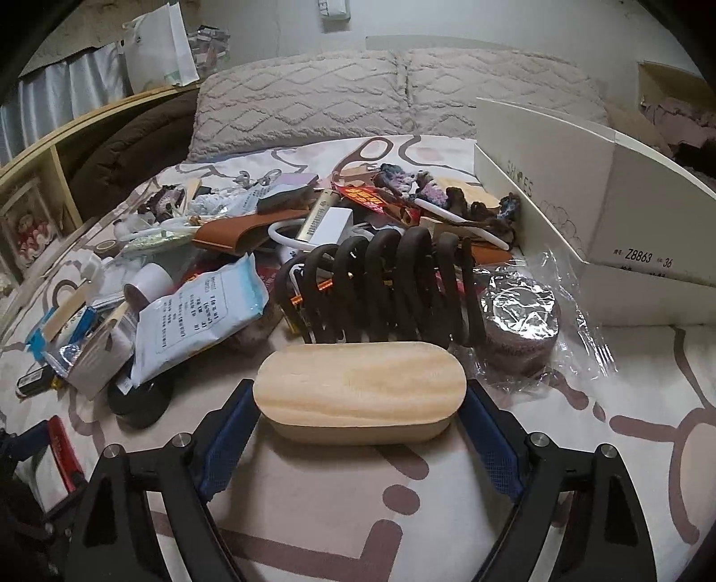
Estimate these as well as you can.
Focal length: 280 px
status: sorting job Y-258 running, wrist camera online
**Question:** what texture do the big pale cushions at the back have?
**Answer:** raised diamond-like pattern

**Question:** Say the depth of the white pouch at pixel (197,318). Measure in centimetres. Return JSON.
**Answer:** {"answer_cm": 13.1}

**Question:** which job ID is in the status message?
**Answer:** The job ID is Y-258.

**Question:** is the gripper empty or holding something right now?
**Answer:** The gripper is holding a pale wooden piece with rounded ends.

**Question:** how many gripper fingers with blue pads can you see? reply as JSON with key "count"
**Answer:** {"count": 2}

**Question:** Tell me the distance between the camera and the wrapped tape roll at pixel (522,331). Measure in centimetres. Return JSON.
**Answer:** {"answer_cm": 10.9}

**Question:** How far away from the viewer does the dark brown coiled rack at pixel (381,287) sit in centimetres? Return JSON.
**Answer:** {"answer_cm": 11.4}

